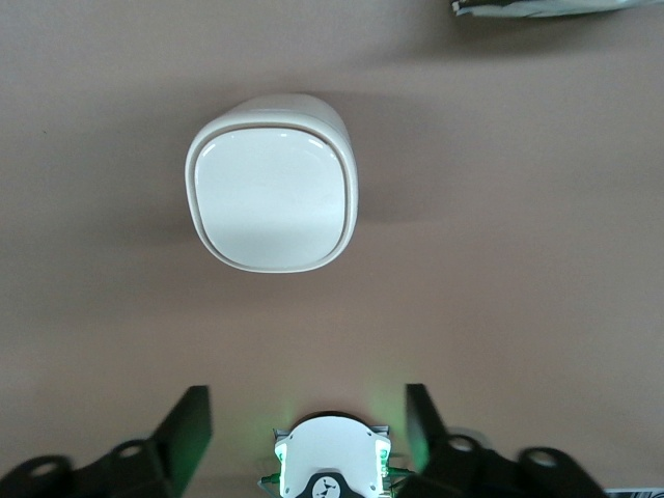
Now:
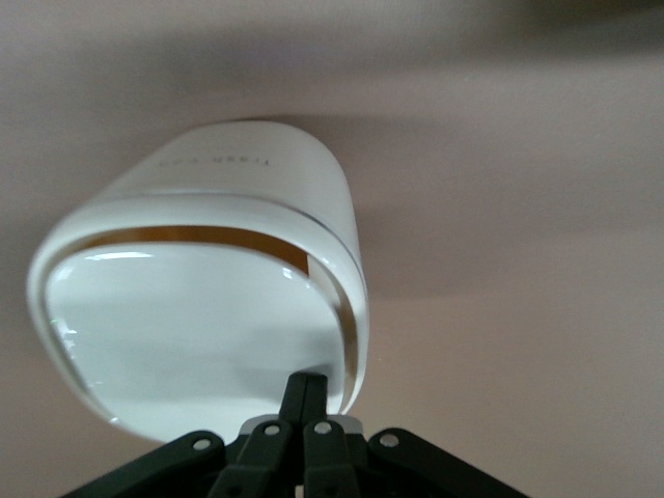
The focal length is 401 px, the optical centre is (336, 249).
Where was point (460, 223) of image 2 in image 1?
[427, 163]
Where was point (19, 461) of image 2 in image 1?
[97, 363]
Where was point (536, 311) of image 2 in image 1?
[485, 233]
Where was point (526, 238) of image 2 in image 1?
[473, 175]
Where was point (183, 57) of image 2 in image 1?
[250, 49]
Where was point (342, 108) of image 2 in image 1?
[348, 83]
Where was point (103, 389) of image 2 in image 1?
[216, 222]
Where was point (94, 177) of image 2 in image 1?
[185, 129]
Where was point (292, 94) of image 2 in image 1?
[317, 74]
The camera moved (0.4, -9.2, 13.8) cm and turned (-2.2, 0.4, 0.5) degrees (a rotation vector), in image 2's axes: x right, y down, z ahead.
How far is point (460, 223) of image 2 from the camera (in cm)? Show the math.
In image 1: (427, 163)
Lens distortion: small
With the camera's turn undone = (427, 163) rotated by (2.2, -0.4, -0.5) degrees = (424, 146)
Disparity in y = 146 - 223 = -77 px
Pixels from centre = 146 - 249 = -103 px
Depth = (focal length × move down - pixels from centre × move ahead) / disparity = (401 × (-9.2) - (-103) × 13.8) / (-77) = (-3689.2 - (-1421.4)) / (-77) = -2267.8 / (-77) = 29.5 cm
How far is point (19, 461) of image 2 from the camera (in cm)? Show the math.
In image 1: (97, 363)
Lens distortion: small
With the camera's turn undone = (97, 363) rotated by (2.2, -0.4, -0.5) degrees = (97, 349)
Disparity in y = 349 - 461 = -112 px
Pixels from centre = 349 - 249 = 100 px
Depth = (focal length × move down - pixels from centre × move ahead) / disparity = (401 × (-9.2) - 100 × 13.8) / (-112) = (-3689.2 - 1380) / (-112) = -5069.2 / (-112) = 45.3 cm
